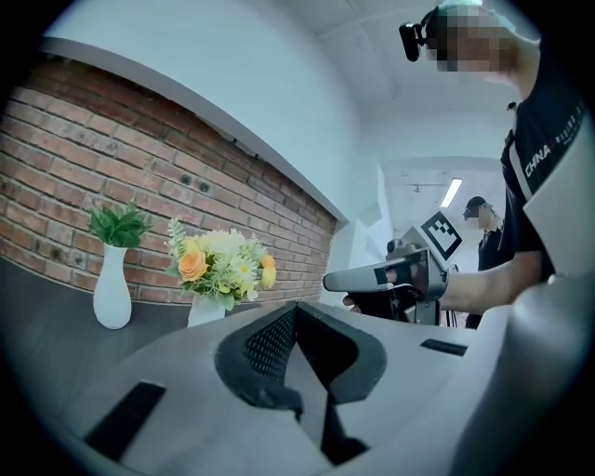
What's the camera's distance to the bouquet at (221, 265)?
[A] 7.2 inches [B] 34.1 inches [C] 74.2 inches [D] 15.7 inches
[A]
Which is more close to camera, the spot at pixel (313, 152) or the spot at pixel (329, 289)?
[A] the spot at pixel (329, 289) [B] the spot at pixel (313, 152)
[A]
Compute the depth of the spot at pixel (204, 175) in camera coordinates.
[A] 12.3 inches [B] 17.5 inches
[B]
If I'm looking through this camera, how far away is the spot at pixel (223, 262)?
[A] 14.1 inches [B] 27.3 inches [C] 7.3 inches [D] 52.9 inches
[C]
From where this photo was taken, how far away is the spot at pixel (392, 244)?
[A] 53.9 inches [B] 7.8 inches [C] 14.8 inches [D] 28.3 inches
[B]
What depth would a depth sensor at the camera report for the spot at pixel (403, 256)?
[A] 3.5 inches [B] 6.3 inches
[B]
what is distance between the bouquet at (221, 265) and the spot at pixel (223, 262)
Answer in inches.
0.2 inches.
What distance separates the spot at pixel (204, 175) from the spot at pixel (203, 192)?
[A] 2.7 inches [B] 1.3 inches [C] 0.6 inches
[A]
